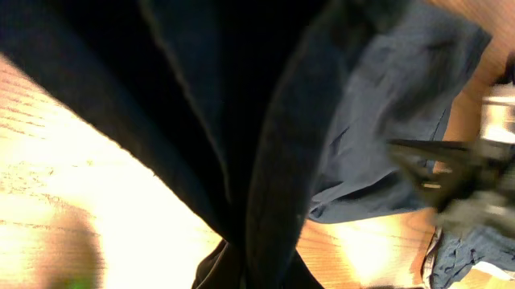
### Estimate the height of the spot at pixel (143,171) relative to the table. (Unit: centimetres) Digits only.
0.0

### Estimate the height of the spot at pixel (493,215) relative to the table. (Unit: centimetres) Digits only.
15.5

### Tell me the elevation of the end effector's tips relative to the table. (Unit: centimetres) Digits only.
17.5

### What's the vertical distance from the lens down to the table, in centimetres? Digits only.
24.4

